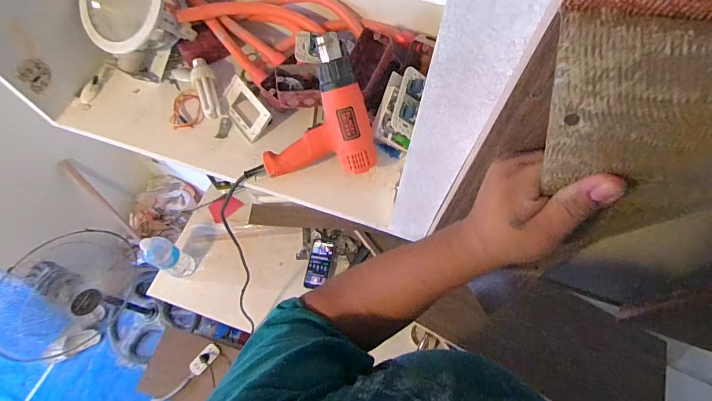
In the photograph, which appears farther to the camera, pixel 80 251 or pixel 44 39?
pixel 80 251

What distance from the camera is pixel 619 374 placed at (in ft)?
3.155

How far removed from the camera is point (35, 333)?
175.5cm

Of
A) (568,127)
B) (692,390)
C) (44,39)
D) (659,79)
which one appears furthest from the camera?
(692,390)

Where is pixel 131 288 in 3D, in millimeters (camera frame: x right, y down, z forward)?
(-1223, 478, 1959)

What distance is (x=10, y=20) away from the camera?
0.557 m

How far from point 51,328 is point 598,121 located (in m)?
2.410

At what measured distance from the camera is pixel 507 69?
0.262 metres

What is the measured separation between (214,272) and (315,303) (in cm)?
94.1

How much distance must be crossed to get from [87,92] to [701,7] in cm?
86.9

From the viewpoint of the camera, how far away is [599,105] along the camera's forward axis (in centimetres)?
19.9

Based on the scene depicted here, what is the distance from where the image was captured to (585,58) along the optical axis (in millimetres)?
190

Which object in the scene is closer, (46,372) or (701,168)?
(701,168)

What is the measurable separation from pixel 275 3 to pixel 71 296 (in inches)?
51.08

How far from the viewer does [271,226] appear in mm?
1244

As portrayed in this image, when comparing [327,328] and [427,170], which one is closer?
[327,328]

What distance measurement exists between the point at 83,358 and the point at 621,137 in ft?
7.864

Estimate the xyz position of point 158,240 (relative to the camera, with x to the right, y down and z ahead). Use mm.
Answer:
(-563, 113, 1025)

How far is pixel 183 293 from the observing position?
1180mm

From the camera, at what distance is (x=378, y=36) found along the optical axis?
0.594 m

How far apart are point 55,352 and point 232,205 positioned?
1421 millimetres

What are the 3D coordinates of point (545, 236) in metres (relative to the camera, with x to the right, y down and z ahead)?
(0.133, 0.025, 0.252)

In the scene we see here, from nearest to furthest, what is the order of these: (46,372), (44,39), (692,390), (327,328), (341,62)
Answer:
1. (327,328)
2. (341,62)
3. (44,39)
4. (692,390)
5. (46,372)
